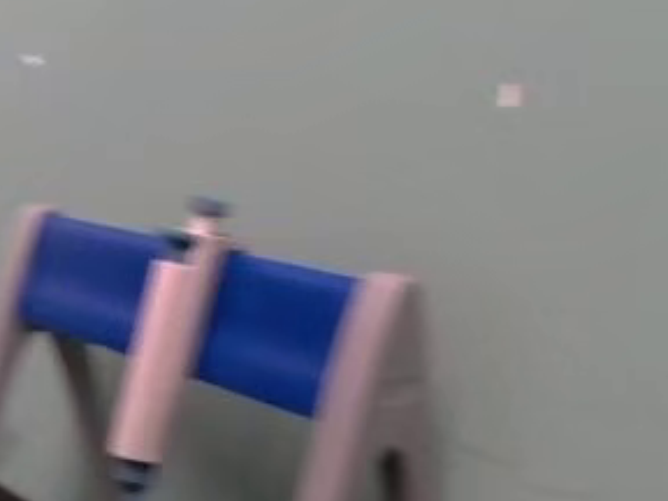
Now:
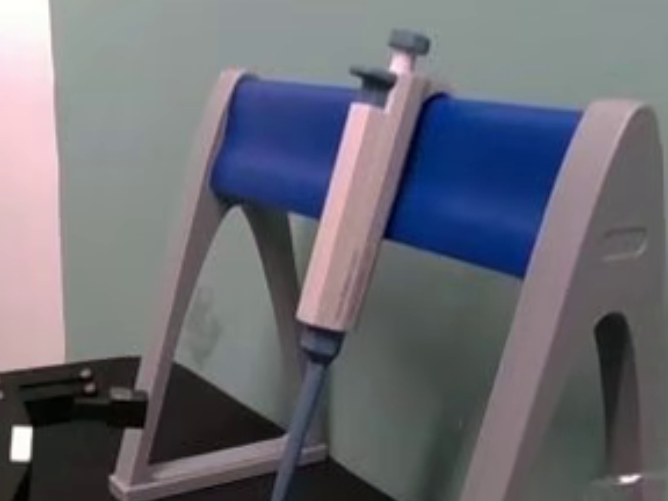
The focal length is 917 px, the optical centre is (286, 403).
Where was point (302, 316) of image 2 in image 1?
[115, 448]
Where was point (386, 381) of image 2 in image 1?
[188, 491]
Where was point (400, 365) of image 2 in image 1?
[200, 476]
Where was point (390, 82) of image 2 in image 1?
[194, 243]
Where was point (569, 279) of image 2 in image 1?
[356, 424]
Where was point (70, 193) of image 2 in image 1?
out of view
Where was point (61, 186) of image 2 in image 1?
out of view
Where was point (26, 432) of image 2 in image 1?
out of view
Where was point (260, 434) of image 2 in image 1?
out of view
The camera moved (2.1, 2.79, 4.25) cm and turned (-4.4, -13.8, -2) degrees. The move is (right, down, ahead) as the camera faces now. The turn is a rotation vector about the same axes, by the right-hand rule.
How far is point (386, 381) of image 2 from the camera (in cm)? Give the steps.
Match in image 1: (188, 491)
Lens distortion: small
Corrected for the turn = (188, 491) rotated by (4.4, 13.8, 2) degrees = (408, 421)
Disparity in y = 421 − 381 = 40 px
Pixels from centre = 421 − 403 = 18 px
Depth = (focal length × move down − pixels from centre × move ahead) / disparity = (917 × 2.79 − 18 × 4.25) / 40 = (2558.43 − 76.5) / 40 = 2481.93 / 40 = 62.0 cm
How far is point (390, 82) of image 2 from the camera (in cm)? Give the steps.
Match in image 1: (194, 243)
Lens distortion: small
Corrected for the turn = (194, 243) rotated by (4.4, 13.8, 2) degrees = (423, 169)
Disparity in y = 169 − 82 = 87 px
Pixels from centre = 169 − 403 = -234 px
Depth = (focal length × move down − pixels from centre × move ahead) / disparity = (917 × 2.79 − (-234) × 4.25) / 87 = (2558.43 − (-994.5)) / 87 = 3552.93 / 87 = 40.8 cm
